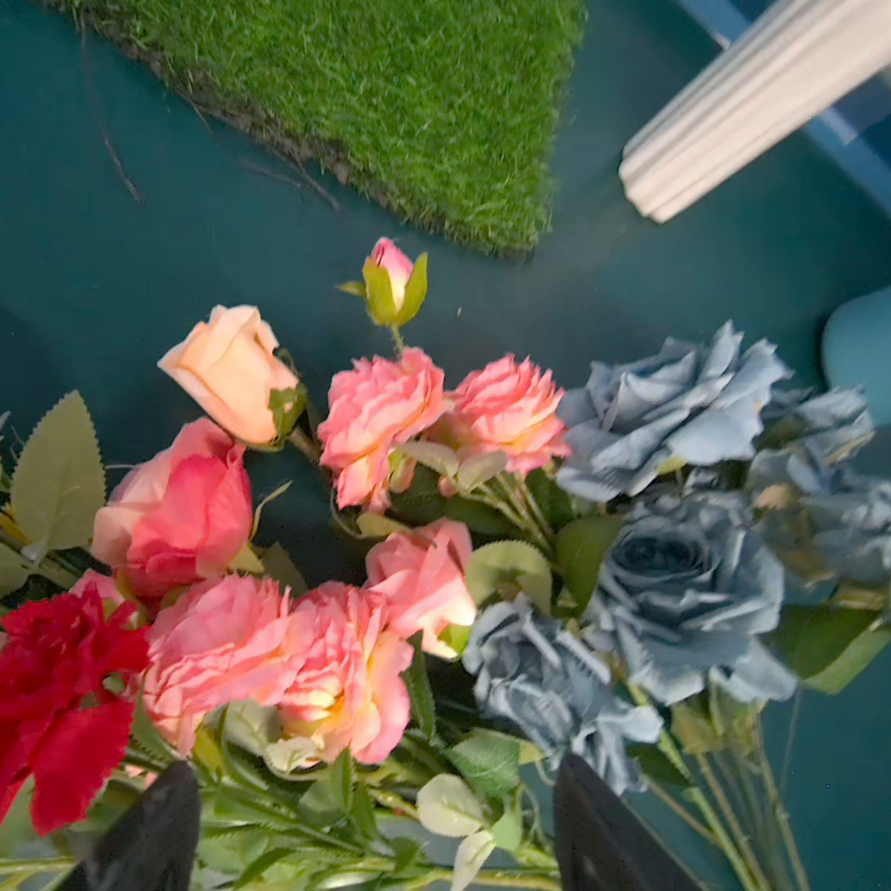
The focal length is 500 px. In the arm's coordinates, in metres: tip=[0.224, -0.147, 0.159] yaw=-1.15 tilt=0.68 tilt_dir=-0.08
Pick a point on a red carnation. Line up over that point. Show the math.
Red carnation: at (44, 725)
Where the gripper would land: (290, 671)
Gap right in the image ≈ -0.066 m
Gap up in the image ≈ -0.002 m
Image right, in the arm's axes = (cos(yaw), sin(yaw)) = (cos(-1.15), sin(-1.15)) = (0.408, -0.913)
Image up, in the arm's axes = (-sin(yaw), cos(yaw)) = (0.913, 0.408)
Move = gap right × image right + gap up × image up = -0.066 × (0.408, -0.913) + (-0.002) × (0.913, 0.408) = (-0.029, 0.059) m
Goal = tip + move = (0.224, -0.147) + (-0.029, 0.059) = (0.195, -0.088) m
Distance to move = √((-0.029)² + 0.059²) = 0.066 m
Already lined up (within 0.02 m)? 0.066 ≥ 0.02, so no
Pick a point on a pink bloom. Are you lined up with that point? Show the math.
Pink bloom: at (385, 397)
Where the gripper would land: (290, 671)
Gap right in the image ≈ 0.038 m
Gap up in the image ≈ 0.093 m
Image right, in the arm's axes = (cos(yaw), sin(yaw)) = (cos(-1.15), sin(-1.15)) = (0.408, -0.913)
Image up, in the arm's axes = (-sin(yaw), cos(yaw)) = (0.913, 0.408)
Move = gap right × image right + gap up × image up = 0.038 × (0.408, -0.913) + 0.093 × (0.913, 0.408) = (0.100, 0.003) m
Goal = tip + move = (0.224, -0.147) + (0.100, 0.003) = (0.324, -0.144) m
Distance to move = √(0.100² + 0.003²) = 0.100 m
Lined up (within 0.02 m)? 0.100 ≥ 0.02, so no
